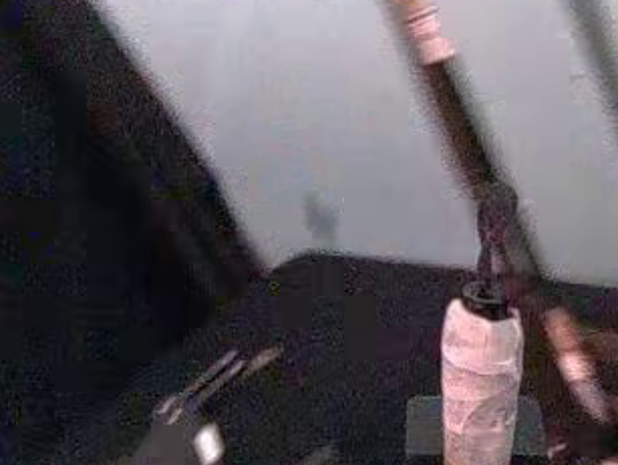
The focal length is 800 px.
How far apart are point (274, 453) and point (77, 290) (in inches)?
16.66

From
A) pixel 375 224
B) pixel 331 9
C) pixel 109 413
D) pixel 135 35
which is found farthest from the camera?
pixel 135 35

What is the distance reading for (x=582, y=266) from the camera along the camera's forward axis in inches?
23.95

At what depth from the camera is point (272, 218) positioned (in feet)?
3.224

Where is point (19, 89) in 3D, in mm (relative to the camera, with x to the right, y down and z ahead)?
(-322, -163, 942)

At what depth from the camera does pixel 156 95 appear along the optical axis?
996 millimetres

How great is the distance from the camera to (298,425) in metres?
0.660

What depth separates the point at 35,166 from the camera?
3.122 ft

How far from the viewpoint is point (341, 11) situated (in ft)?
2.101

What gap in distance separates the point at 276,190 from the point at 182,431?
50.8 cm

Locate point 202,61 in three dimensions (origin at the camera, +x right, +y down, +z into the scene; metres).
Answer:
(-0.112, -0.184, 0.867)

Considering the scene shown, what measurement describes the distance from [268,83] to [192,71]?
13.9cm

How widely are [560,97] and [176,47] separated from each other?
1.636 feet

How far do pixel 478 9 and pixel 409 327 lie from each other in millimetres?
289

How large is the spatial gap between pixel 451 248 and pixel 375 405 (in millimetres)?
181

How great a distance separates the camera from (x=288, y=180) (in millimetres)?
892

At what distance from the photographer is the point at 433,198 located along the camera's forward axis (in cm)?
70.7

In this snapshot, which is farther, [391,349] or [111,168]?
[111,168]

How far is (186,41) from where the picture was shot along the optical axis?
0.864 meters

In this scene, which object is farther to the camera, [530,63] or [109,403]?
[109,403]

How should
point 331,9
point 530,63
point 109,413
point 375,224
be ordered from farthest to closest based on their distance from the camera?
point 109,413 → point 375,224 → point 331,9 → point 530,63

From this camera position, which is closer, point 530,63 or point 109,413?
point 530,63

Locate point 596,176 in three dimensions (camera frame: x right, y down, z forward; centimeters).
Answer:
(20.3, -3.9, 53.8)
